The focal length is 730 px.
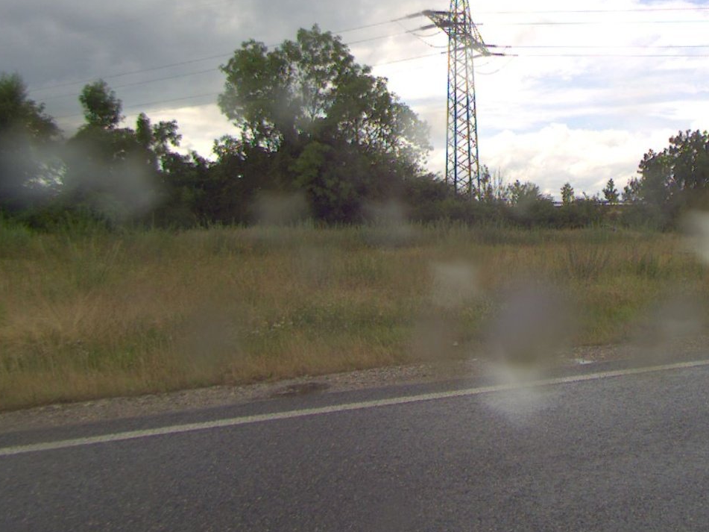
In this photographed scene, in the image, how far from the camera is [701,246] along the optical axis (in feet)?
55.7

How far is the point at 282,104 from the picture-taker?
4416cm

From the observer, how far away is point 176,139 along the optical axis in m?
49.7

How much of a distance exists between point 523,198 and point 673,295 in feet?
162

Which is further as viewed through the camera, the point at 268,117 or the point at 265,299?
the point at 268,117

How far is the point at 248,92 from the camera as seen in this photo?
46547 mm

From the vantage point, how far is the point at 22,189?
41.9 m

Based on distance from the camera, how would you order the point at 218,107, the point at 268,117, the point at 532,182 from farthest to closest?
the point at 532,182, the point at 218,107, the point at 268,117

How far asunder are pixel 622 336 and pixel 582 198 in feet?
178

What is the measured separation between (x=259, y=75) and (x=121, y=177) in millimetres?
9525

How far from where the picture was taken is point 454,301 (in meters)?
10.5

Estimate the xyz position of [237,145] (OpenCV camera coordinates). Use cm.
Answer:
(-706, -716, 4631)

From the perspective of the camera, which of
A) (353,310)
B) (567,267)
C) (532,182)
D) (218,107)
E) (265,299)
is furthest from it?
(532,182)

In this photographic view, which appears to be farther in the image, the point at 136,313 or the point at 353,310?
the point at 353,310

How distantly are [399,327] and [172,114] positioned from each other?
44.5 m

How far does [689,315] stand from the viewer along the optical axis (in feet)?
33.2

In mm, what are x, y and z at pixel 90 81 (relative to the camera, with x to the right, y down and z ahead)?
(-14424, -9891, 42568)

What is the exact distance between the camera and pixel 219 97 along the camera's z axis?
44.3 metres

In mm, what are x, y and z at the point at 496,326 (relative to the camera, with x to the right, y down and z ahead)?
(1718, 700, 8792)

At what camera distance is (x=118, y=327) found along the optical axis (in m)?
9.39

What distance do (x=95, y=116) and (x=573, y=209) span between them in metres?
35.7

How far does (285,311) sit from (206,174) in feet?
130

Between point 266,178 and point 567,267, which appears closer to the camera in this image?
point 567,267
